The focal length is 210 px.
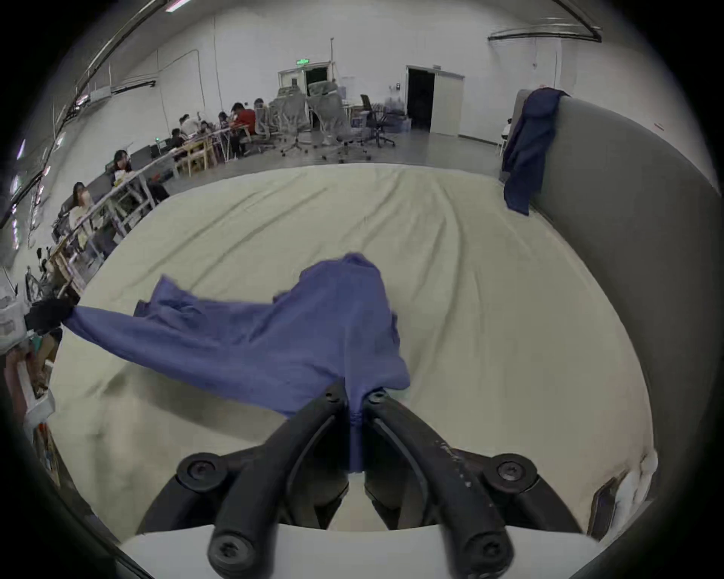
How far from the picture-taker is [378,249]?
43.6cm

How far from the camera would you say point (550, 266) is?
409 mm

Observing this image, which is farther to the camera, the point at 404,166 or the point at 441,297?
the point at 404,166

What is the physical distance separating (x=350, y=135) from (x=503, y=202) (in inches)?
92.42

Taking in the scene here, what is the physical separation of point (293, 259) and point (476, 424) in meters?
0.422

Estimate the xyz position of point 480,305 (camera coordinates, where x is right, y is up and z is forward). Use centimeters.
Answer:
(20.6, -2.8, 33.6)

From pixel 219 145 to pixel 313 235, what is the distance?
5156mm

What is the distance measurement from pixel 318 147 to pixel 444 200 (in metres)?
3.706

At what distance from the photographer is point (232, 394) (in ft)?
0.727

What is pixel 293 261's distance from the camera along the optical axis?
0.416 meters

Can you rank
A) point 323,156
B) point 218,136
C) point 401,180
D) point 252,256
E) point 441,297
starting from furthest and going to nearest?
point 218,136
point 323,156
point 401,180
point 252,256
point 441,297

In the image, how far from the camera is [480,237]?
473 mm

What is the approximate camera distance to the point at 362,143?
324.1 centimetres

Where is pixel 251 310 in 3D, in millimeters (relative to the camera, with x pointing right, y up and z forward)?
(-165, -30, 291)

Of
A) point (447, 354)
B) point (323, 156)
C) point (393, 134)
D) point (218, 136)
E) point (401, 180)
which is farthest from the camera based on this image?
point (393, 134)

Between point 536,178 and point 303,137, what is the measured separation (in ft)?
12.688

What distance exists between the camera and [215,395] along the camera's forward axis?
0.234 metres

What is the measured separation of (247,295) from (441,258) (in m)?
0.385

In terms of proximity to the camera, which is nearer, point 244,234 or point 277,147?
point 244,234

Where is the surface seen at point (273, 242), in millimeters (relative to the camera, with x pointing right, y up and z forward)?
(-203, 108, 459)

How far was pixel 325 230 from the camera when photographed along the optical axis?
0.485 m

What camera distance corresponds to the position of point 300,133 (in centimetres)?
281.1
